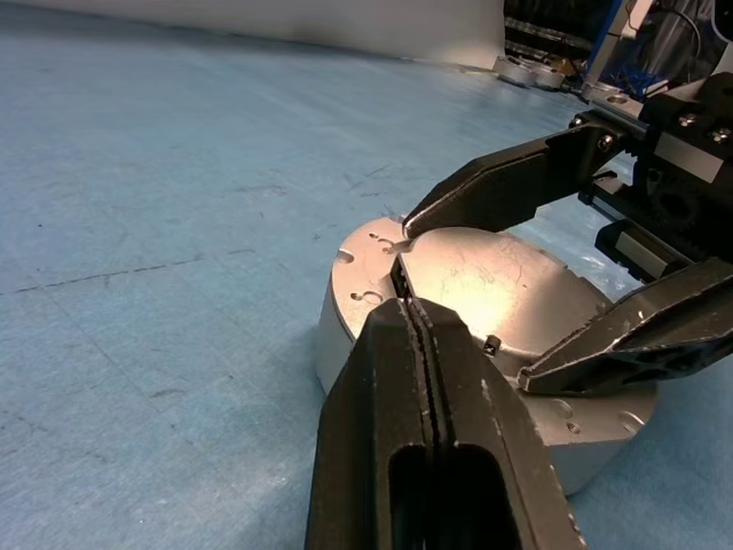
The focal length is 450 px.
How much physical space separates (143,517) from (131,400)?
0.104 ft

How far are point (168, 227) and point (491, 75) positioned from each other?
3.285ft

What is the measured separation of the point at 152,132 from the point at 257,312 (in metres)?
0.177

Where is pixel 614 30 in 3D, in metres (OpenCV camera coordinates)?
(0.573, -0.581, 1.033)

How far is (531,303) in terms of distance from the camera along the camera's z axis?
133mm

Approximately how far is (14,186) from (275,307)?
12.7 centimetres

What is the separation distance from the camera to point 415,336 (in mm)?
79

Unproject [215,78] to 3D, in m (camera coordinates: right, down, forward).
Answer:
(-0.138, -0.185, 0.411)

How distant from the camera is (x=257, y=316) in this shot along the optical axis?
153mm

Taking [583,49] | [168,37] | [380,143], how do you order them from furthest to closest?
[583,49] → [168,37] → [380,143]

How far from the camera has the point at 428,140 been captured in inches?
16.14

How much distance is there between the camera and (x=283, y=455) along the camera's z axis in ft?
0.369

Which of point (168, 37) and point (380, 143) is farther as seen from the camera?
point (168, 37)

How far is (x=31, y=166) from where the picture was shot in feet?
0.662

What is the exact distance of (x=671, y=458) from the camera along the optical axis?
144 millimetres

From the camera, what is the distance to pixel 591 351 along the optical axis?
10.2 cm

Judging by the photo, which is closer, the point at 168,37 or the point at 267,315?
the point at 267,315

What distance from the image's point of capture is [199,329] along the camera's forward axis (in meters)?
0.141

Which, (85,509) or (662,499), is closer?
(85,509)

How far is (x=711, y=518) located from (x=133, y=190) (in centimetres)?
24.5

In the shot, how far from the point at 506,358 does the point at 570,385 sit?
16 mm

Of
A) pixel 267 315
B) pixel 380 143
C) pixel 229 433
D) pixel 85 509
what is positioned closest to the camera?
pixel 85 509

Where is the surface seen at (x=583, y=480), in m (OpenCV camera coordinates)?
(0.054, 0.050, 0.111)
